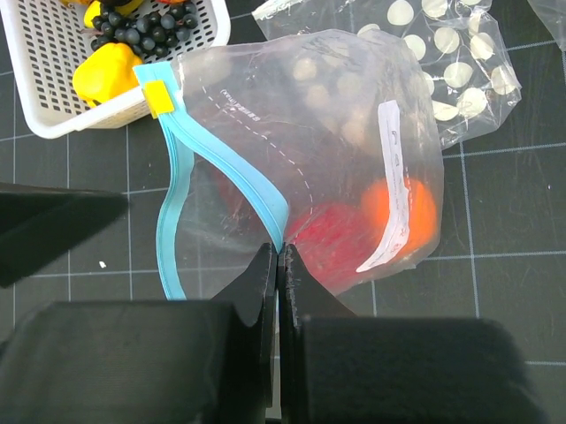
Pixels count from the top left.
What's the camera's distance to the point at (x=530, y=261) in centimeters? Reply in plain English. The point at (x=530, y=261) sits 35.0 cm from the camera.
depth of the point at (x=22, y=283)
I need it in centimeters. Reply in plain English. The z-distance from the camera to the point at (x=22, y=283) is 51.2 cm.
what is distance of the point at (x=88, y=209) to the camera
I need it in centimeters. Reply in plain English. The estimated depth of the point at (x=88, y=209) from the camera is 18.6 cm.
distance from camera to the point at (x=42, y=291) in centimeters? Reply in plain English. The point at (x=42, y=291) has a depth from the camera of 50.2 cm.
For this image, determine the depth of the point at (x=144, y=128). I need it in centimeters. Reply in plain English. The depth of the point at (x=144, y=128) is 47.5 cm.
how far away is the point at (x=461, y=194) from the camera in this shot
I need it in centimeters. Reply in plain English. Along the camera's viewing axis, the point at (x=461, y=194) is 37.0 cm out.
Estimate the distance from the camera to the point at (x=477, y=376). I need it in centimeters. Reply in plain English. In camera coordinates, the point at (x=477, y=376) has a depth of 3.1 cm.
Tell me how far it is between the point at (x=22, y=283) and the point at (x=88, y=209). I need it in centimeters. Reply in plain English. The distance of the point at (x=22, y=283) from the point at (x=88, y=209) is about 44.7 cm.
